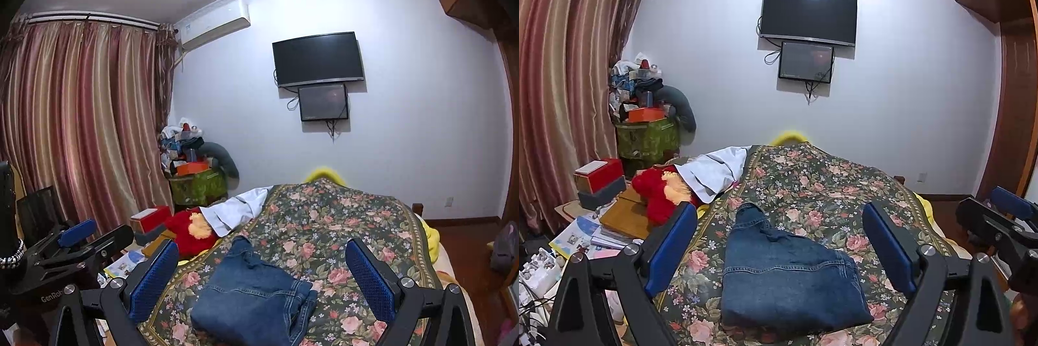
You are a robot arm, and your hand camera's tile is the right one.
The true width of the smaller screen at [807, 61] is 399 millimeters.
